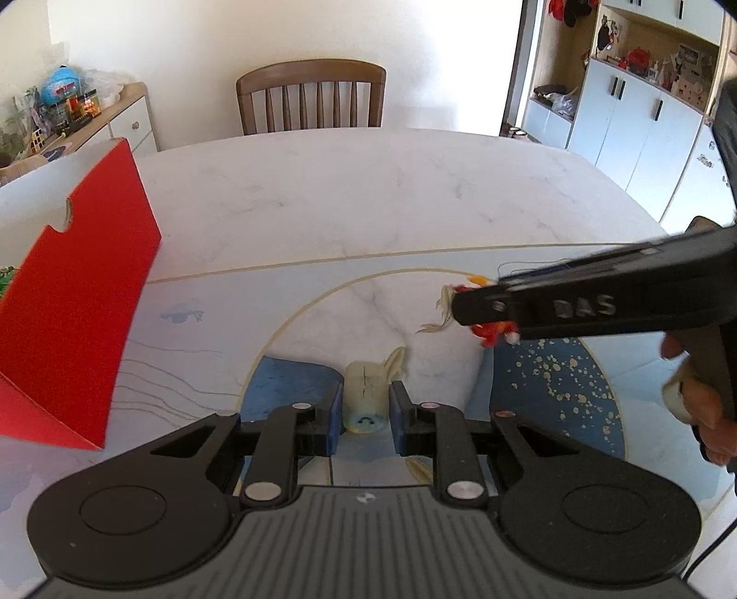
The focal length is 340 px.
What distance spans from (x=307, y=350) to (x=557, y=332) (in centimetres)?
15.4

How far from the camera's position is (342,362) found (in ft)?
0.694

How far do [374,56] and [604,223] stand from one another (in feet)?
3.135

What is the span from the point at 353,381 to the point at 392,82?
46.27 inches

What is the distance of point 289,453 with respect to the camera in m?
0.076

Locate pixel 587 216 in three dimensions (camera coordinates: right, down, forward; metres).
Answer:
(0.276, -0.112, 0.353)

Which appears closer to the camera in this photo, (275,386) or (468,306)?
(468,306)

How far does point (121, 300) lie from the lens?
0.210 metres

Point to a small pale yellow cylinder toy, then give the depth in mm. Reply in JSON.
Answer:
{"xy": [365, 396], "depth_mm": 145}

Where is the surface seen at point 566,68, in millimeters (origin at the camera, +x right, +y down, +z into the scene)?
(1745, -2067, 2064)

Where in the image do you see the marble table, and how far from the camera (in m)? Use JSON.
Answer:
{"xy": [369, 194], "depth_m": 0.344}

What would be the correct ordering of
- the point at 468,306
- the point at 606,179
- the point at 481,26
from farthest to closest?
the point at 481,26, the point at 606,179, the point at 468,306

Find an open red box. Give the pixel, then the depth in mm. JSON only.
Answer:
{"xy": [78, 295], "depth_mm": 156}

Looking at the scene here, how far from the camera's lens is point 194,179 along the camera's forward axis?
0.369 meters

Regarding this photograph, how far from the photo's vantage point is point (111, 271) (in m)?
0.195

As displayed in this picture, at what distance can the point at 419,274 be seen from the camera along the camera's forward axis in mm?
266

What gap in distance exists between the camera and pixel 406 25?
84.2 centimetres

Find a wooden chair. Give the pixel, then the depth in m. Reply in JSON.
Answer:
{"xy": [311, 72], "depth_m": 0.861}

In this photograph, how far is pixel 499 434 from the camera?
0.281 ft

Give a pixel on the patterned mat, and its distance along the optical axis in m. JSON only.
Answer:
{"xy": [194, 332], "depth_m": 0.221}

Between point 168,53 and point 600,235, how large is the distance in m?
1.218

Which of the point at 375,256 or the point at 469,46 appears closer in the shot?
the point at 375,256
